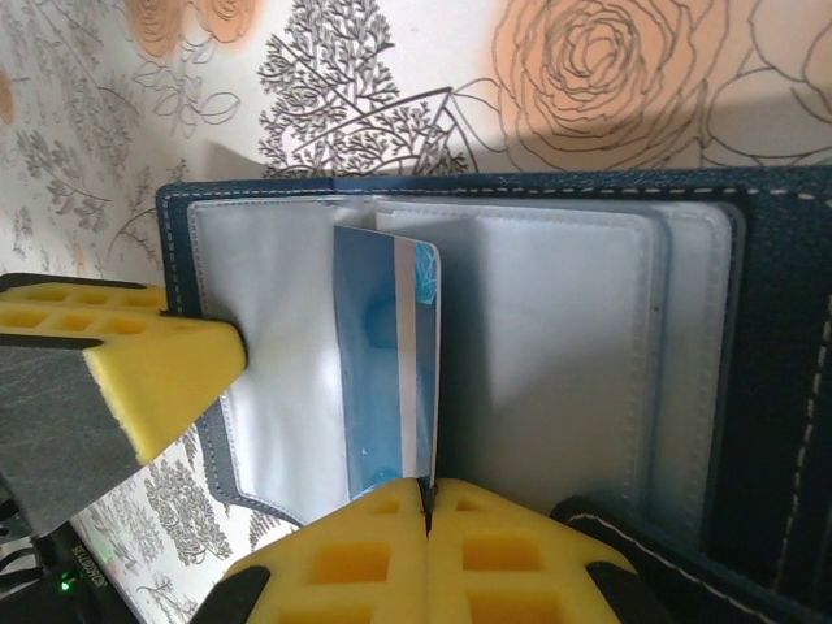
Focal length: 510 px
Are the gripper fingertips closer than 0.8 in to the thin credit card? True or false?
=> False.
